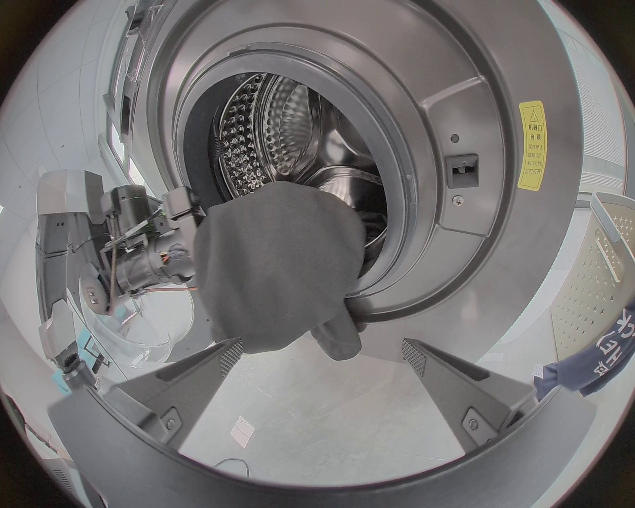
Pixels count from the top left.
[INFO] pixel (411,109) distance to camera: 7.5cm
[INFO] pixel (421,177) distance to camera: 10.0cm
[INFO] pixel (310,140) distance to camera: 37.3cm
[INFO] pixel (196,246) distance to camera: 12.6cm
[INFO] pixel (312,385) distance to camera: 43.0cm
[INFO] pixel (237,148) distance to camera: 39.0cm
